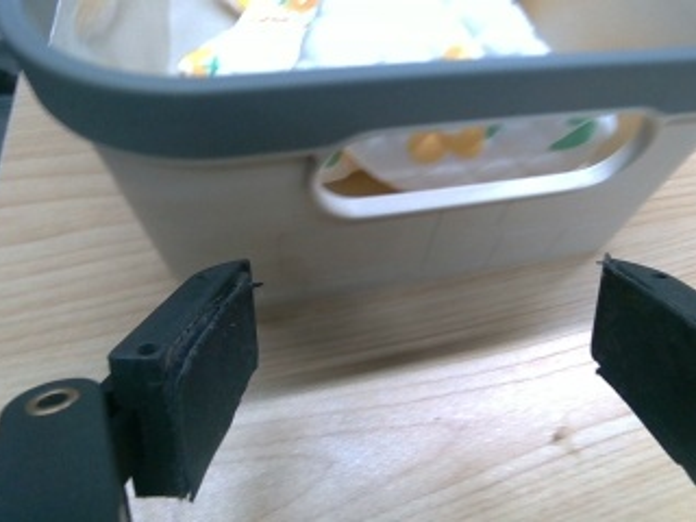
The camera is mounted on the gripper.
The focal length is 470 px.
point 185,103 z-depth	0.08 m.
estimated depth of point 636,255	0.18 m.
viewer distance to point 268,325	0.16 m.
distance between point 268,325 and point 314,455	0.04 m.
point 27,231 depth value	0.17 m.
point 462,122 camera distance	0.09 m.
